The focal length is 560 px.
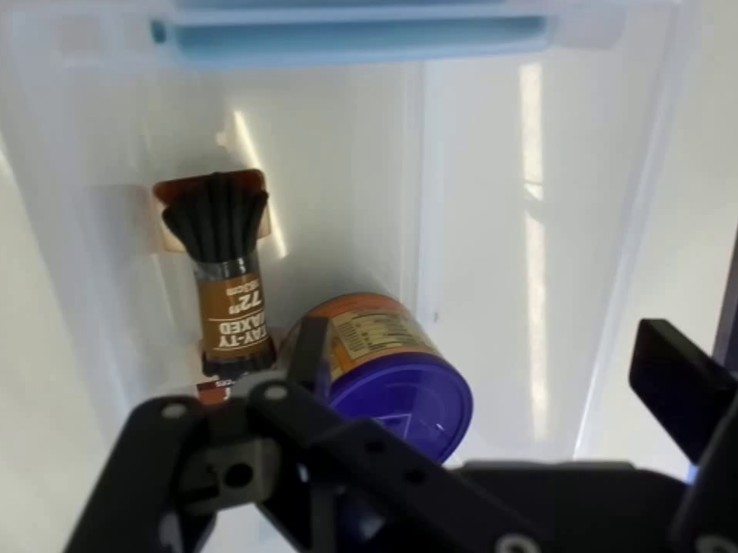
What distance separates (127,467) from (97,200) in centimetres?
19.3

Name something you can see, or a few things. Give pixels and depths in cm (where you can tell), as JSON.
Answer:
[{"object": "clear container", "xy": [355, 153]}, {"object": "blue lid", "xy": [417, 392], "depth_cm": 25.5}]

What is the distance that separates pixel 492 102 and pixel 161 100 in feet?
0.527

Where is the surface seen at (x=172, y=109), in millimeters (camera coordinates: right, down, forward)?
(-85, -72, 245)

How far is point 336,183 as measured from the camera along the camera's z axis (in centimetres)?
28.5

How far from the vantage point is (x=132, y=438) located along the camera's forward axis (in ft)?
0.326

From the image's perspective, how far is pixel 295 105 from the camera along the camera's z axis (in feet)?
0.855

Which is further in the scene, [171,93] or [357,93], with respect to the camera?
[357,93]

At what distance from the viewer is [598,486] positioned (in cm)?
9.1

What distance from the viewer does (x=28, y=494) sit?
31.9 cm

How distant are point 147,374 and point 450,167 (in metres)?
0.198

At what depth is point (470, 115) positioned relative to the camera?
0.291 meters

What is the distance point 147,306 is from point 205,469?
7.72 inches

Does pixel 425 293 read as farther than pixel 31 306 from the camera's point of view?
Yes

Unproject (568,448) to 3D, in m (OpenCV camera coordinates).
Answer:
(0.164, 0.142, 0.461)

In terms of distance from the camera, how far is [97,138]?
24.2cm

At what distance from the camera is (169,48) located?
232 millimetres

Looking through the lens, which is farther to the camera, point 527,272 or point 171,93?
point 527,272
